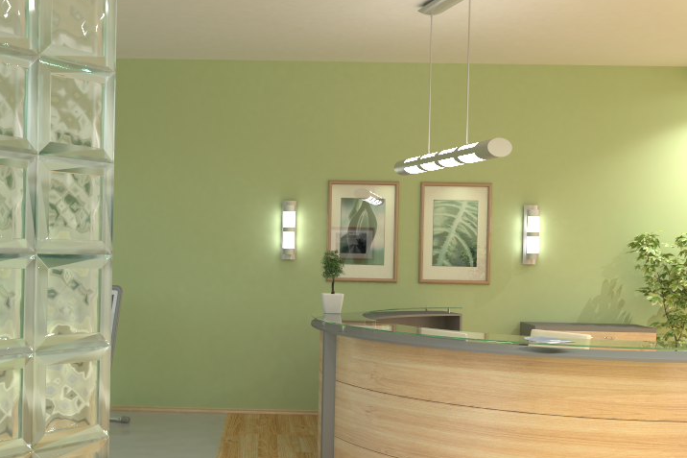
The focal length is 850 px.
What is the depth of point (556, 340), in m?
4.965
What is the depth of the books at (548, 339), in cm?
494.2
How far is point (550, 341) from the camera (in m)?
4.819
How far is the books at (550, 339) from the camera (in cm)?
495.5
